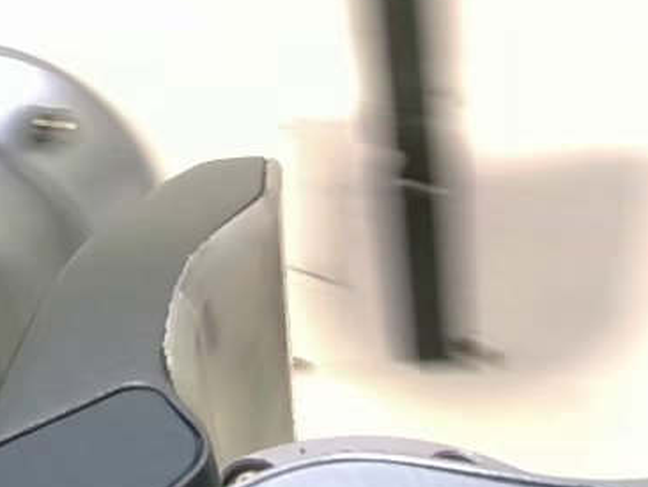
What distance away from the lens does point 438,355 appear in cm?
23.4

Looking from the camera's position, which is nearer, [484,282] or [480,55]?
[480,55]

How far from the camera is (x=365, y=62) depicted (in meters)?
0.18

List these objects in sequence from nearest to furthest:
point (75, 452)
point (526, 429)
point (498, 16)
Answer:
point (75, 452), point (498, 16), point (526, 429)

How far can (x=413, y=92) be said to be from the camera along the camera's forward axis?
0.19 metres

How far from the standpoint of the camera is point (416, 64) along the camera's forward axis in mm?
183

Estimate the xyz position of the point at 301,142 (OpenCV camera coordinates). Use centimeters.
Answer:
(-0.7, -2.9, 19.7)

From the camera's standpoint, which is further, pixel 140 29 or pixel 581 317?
pixel 581 317

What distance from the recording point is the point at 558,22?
0.17 m

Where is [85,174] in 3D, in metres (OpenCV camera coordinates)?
(-0.067, -0.019, 0.190)

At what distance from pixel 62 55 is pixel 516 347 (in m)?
0.17

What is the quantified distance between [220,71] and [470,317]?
109 mm

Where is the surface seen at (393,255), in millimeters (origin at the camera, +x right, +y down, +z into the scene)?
(21, 4, 214)

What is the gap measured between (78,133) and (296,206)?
2.62 inches

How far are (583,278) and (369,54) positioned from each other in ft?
0.31

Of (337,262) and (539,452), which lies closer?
(337,262)

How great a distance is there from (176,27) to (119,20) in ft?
0.05

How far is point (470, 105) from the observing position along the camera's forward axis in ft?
0.61

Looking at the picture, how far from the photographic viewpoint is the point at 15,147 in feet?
0.59

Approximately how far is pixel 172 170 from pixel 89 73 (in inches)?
1.44

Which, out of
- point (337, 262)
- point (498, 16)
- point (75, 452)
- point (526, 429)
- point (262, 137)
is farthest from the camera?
point (526, 429)

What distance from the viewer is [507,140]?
19.2cm

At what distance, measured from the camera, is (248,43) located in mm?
183
